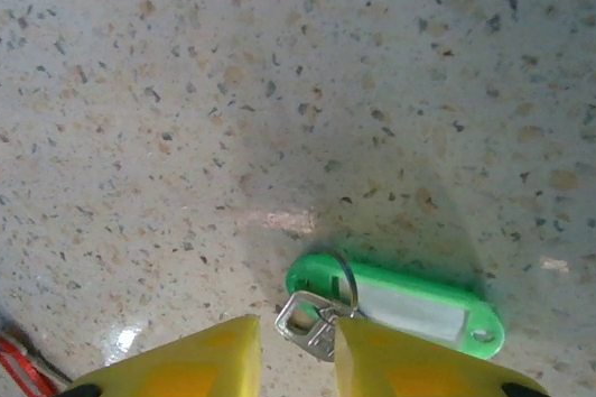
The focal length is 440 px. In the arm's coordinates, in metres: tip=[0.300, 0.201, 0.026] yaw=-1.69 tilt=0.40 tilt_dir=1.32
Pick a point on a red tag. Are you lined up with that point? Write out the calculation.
Red tag: at (19, 366)
Going straight down, the gripper lands at: (318, 301)
Gap right in the image ≈ -0.138 m
Gap up in the image ≈ -0.081 m
Image right, in the arm's axes = (cos(yaw), sin(yaw)) = (cos(-1.69), sin(-1.69)) = (-0.119, -0.993)
Image up, in the arm's axes = (-sin(yaw), cos(yaw)) = (0.993, -0.119)
Move = gap right × image right + gap up × image up = -0.138 × (-0.119, -0.993) + (-0.081) × (0.993, -0.119) = (-0.064, 0.147) m
Target = tip + move = (0.300, 0.201) + (-0.064, 0.147) = (0.236, 0.348) m
Length of the move = √((-0.064)² + 0.147²) = 0.160 m
Lined up (within 0.02 m)? 0.160 ≥ 0.02, so no
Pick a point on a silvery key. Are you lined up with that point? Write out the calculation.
Silvery key: at (310, 320)
Going straight down, the gripper lands at: (318, 301)
Gap right in the image ≈ -0.003 m
Gap up in the image ≈ -0.008 m
Image right, in the arm's axes = (cos(yaw), sin(yaw)) = (cos(-1.69), sin(-1.69)) = (-0.119, -0.993)
Image up, in the arm's axes = (-sin(yaw), cos(yaw)) = (0.993, -0.119)
Move = gap right × image right + gap up × image up = -0.003 × (-0.119, -0.993) + (-0.008) × (0.993, -0.119) = (-0.008, 0.004) m
Target = tip + move = (0.300, 0.201) + (-0.008, 0.004) = (0.292, 0.205) m
Length of the move = √((-0.008)² + 0.004²) = 0.009 m
Lined up (within 0.02 m)? 0.009 < 0.02, so yes
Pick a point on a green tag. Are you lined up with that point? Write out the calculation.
Green tag: at (412, 306)
Going straight down, the gripper lands at: (318, 301)
Gap right in the image ≈ 0.021 m
Gap up in the image ≈ 0.003 m
Image right, in the arm's axes = (cos(yaw), sin(yaw)) = (cos(-1.69), sin(-1.69)) = (-0.119, -0.993)
Image up, in the arm's axes = (-sin(yaw), cos(yaw)) = (0.993, -0.119)
Move = gap right × image right + gap up × image up = 0.021 × (-0.119, -0.993) + 0.003 × (0.993, -0.119) = (0.000, -0.021) m
Target = tip + move = (0.300, 0.201) + (0.000, -0.021) = (0.300, 0.180) m
Length of the move = √(0.000² + (-0.021)²) = 0.021 m
Lined up (within 0.02 m)? 0.021 ≥ 0.02, so no
